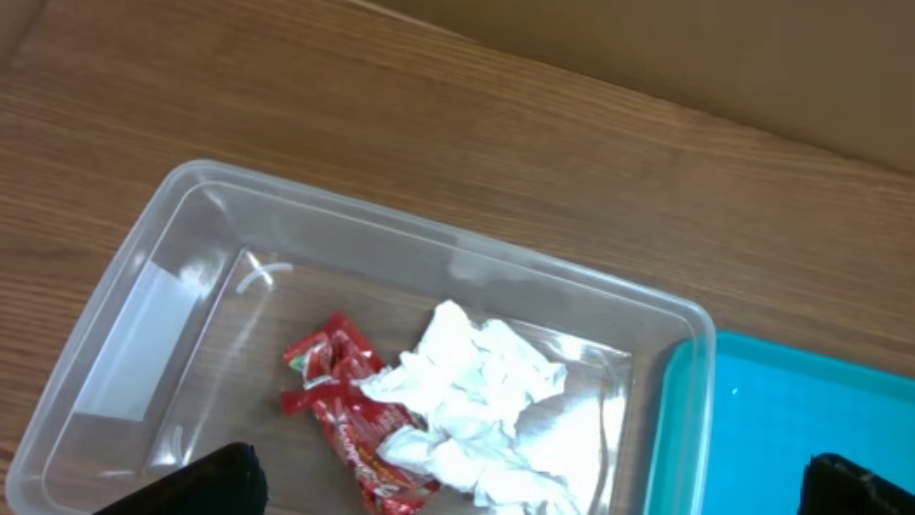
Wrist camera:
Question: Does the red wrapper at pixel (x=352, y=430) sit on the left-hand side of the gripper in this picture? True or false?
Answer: True

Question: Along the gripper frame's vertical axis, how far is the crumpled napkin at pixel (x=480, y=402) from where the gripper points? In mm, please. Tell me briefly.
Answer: It's 166 millimeters down in the gripper's frame.

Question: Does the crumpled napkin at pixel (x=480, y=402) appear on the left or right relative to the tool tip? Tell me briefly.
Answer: My answer: left.

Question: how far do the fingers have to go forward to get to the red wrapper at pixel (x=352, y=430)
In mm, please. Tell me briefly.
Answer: Looks like 187 millimeters.

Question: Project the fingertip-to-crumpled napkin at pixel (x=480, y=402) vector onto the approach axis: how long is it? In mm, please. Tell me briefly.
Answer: 226 millimeters from the fingertips.

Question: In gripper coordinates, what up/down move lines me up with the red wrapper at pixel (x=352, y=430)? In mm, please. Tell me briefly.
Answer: It's 157 millimeters down.

